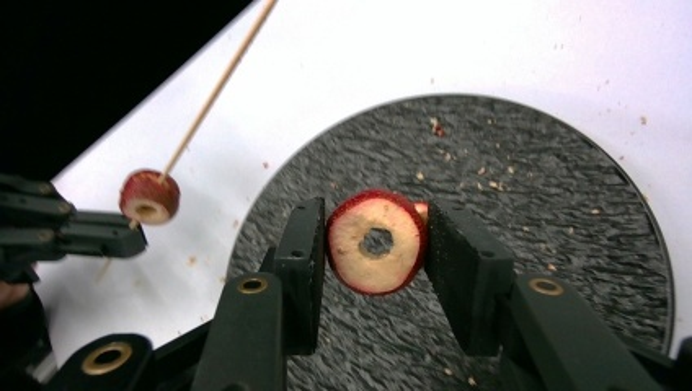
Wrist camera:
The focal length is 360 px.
front-most of the surface at (284,201), the surface at (518,168): the surface at (518,168)
camera range to the surface at (501,101): 20 centimetres
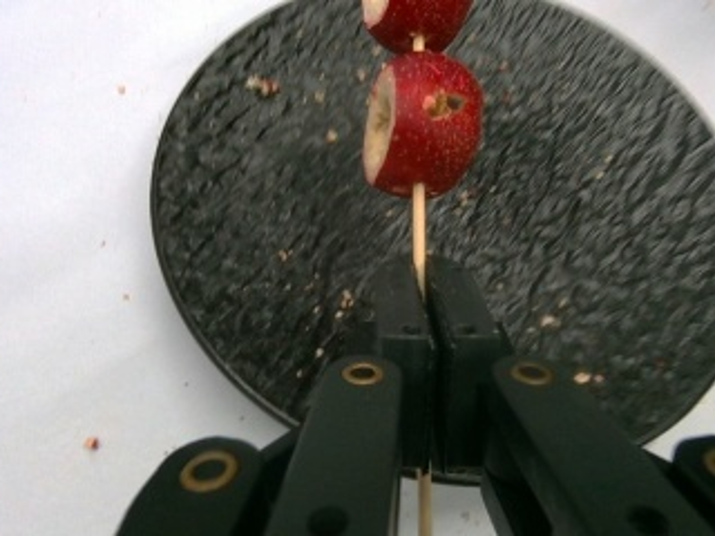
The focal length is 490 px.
front-most of the surface at (678,434), the surface at (454,81): the surface at (454,81)
camera range to the surface at (137,226): 18 centimetres
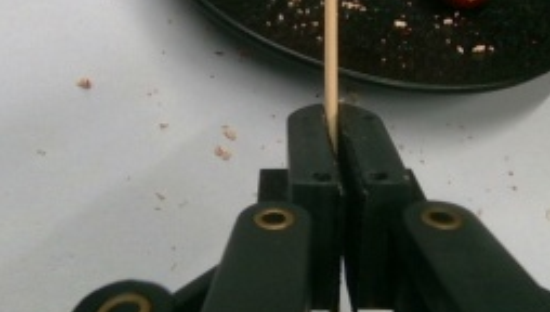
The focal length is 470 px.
front-most of the surface at (63,9), the surface at (94,178): the surface at (94,178)
camera range to the surface at (468,70): 17 centimetres
